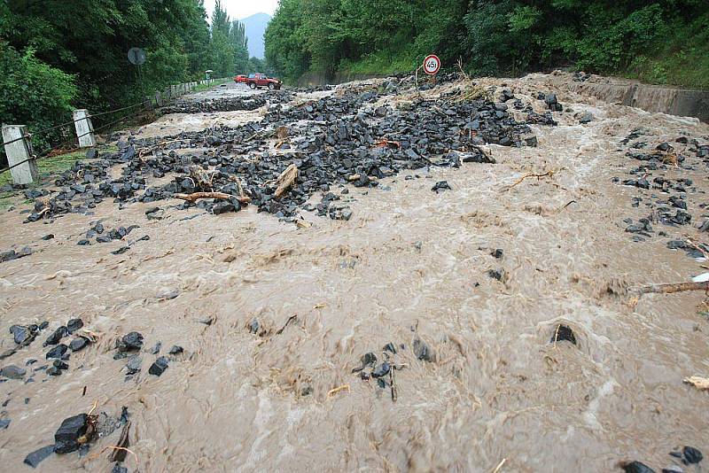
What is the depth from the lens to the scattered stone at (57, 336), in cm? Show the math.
Edge pixels: (45, 346), (66, 327)
Real size across the view ≈ 27.9 cm
Apparent size = sqrt((66 - 45)^2 + (346 - 327)^2) = 28 px
Focal length ≈ 390 px
Depth = focal length * real size / apparent size = 390 * 27.9 / 28 = 388.6 cm
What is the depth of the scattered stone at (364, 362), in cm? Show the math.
Edge pixels: (351, 371), (376, 357)
Real size across the view ≈ 25.6 cm
Apparent size = sqrt((376 - 351)^2 + (371 - 357)^2) = 29 px
Depth = focal length * real size / apparent size = 390 * 25.6 / 29 = 344.3 cm
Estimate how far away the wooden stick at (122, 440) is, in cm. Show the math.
Edge pixels: (130, 422), (115, 462)
Real size across the view ≈ 29.9 cm
Apparent size = sqrt((130 - 115)^2 + (462 - 422)^2) = 43 px
Depth = focal length * real size / apparent size = 390 * 29.9 / 43 = 271.2 cm
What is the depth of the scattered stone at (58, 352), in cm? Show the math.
Edge pixels: (45, 355), (68, 355)
Real size across the view ≈ 21.4 cm
Apparent size = 68 - 45 = 23 px
Depth = focal length * real size / apparent size = 390 * 21.4 / 23 = 362.9 cm
